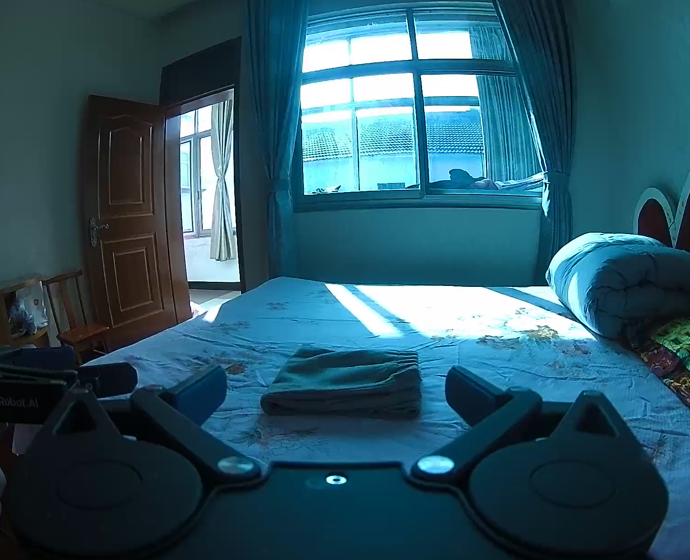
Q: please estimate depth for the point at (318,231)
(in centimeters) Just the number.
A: 217.1
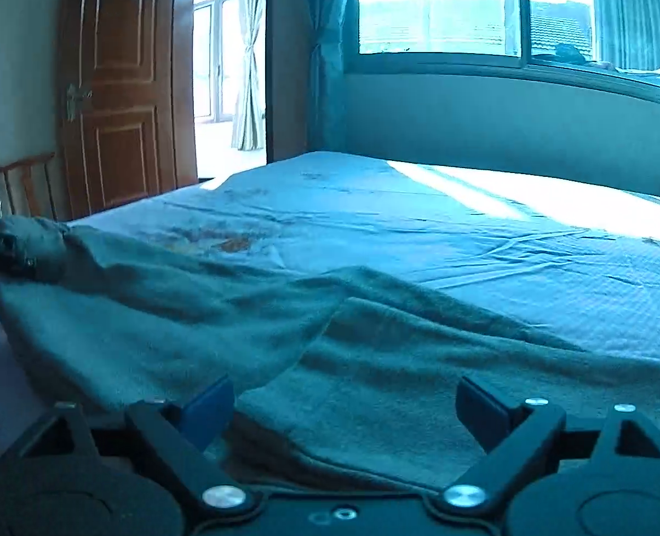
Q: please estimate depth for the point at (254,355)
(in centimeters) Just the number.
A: 26.8
